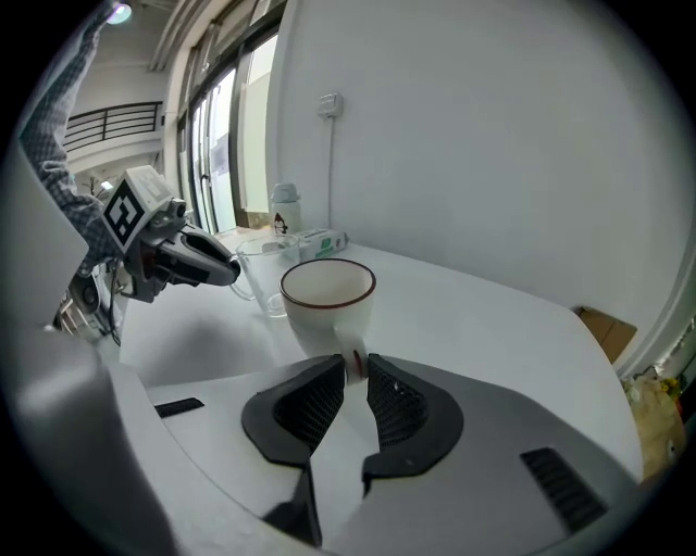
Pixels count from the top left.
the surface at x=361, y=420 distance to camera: 11.1 centimeters.
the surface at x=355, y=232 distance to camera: 62.6 centimeters.
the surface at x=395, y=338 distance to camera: 20.6 centimeters.
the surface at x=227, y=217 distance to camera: 162.7 centimeters.
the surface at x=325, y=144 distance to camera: 52.6 centimeters.
